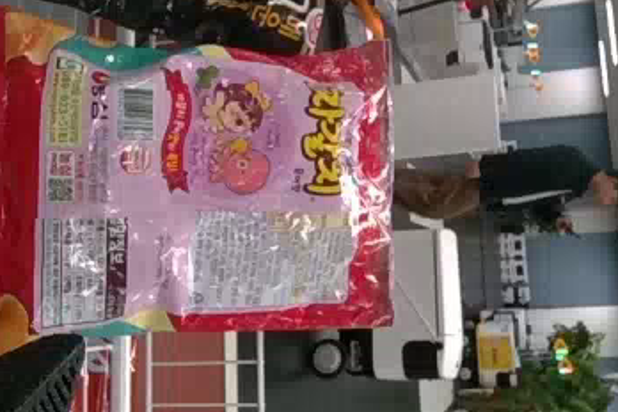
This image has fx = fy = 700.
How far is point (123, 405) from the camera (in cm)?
44.7
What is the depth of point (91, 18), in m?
0.398
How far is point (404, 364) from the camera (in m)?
3.229
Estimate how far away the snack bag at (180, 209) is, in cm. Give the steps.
True size: about 15.0 cm
Edges: (180, 52), (180, 329)
Apparent size = 329 - 52 = 277 px
Distance from the camera = focal length * true size / apparent size = 700 * 15.0 / 277 = 37.9 cm
